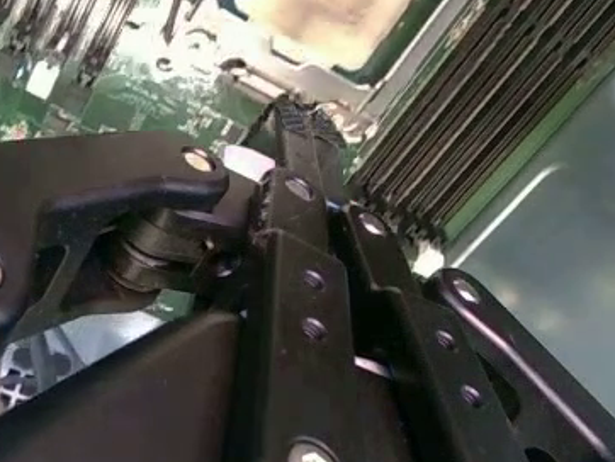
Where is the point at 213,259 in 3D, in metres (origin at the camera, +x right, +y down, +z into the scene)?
(-0.016, 0.005, 0.114)

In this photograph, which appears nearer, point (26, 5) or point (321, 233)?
point (321, 233)

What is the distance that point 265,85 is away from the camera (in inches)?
7.81

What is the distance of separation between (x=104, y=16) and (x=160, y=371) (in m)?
0.142

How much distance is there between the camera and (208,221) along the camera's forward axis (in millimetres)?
108

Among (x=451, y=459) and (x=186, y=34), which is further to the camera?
(x=186, y=34)

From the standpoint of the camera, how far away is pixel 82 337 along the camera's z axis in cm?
27.7

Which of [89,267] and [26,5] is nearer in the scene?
[89,267]

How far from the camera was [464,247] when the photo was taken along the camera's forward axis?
0.241 m

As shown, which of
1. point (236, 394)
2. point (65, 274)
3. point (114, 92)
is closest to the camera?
point (236, 394)

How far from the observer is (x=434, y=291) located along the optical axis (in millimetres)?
122

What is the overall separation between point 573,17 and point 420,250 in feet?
0.277

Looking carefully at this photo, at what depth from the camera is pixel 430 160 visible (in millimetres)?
222

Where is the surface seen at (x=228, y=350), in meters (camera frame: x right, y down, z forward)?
(-0.010, 0.014, 0.082)

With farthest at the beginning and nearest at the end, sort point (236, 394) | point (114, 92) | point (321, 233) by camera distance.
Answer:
point (114, 92), point (321, 233), point (236, 394)

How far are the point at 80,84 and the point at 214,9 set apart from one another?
4.3 cm

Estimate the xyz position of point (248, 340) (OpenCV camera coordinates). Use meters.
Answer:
(-0.007, 0.013, 0.081)

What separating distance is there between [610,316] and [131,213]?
131 mm

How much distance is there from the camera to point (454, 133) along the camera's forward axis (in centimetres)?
21.7

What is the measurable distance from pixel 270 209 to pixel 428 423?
43 millimetres

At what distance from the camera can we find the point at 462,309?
0.386ft

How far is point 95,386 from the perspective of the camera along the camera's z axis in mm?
68

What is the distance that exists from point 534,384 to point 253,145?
0.080 m
